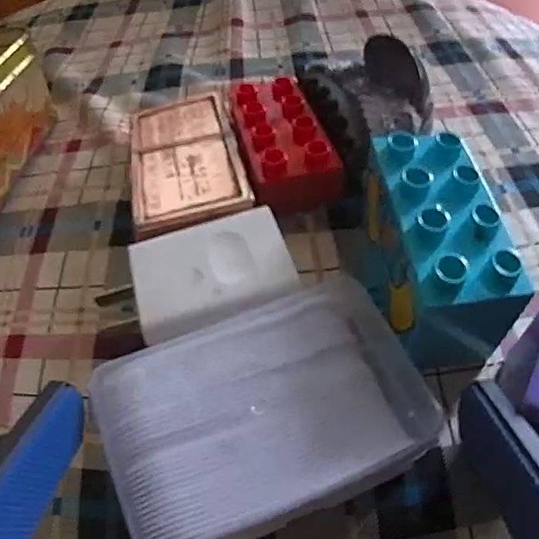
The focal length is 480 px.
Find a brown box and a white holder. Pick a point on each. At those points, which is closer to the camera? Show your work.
Brown box: at (186, 172), depth ~ 16.8 cm
White holder: at (209, 265), depth ~ 13.7 cm
Comparison: 13.7 < 16.8
Closer: white holder
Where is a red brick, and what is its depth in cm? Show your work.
Pixel: (283, 140)
Edge pixels: (245, 157), (322, 129)
Apparent size = sqrt((322 - 245)**2 + (157 - 129)**2) = 82 px
Physical size ~ 3.2 cm
Depth = focal length * physical size / apparent size = 480 * 3.2 / 82 = 18.7 cm
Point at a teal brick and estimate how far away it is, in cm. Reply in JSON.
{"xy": [446, 218], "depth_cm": 11.7}
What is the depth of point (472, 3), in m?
0.278
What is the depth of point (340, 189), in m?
0.172
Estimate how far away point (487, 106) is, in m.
0.210
